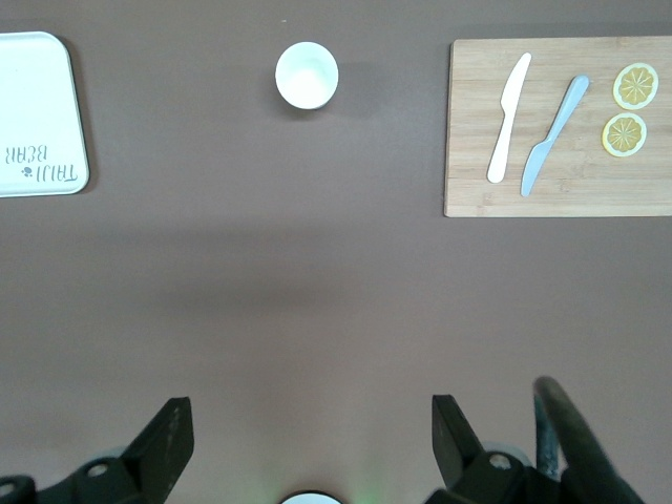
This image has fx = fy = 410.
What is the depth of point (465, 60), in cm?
54.3
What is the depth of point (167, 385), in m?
0.663
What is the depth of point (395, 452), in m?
0.677
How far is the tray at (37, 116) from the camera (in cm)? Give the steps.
True span: about 22.6 cm
Opposite edges: (45, 33), (45, 195)
Span in pixels = 195 - 33 = 162 px
Distance from the camera = focal length * true span / span in pixels = 410 * 22.6 / 162 = 57.2 cm
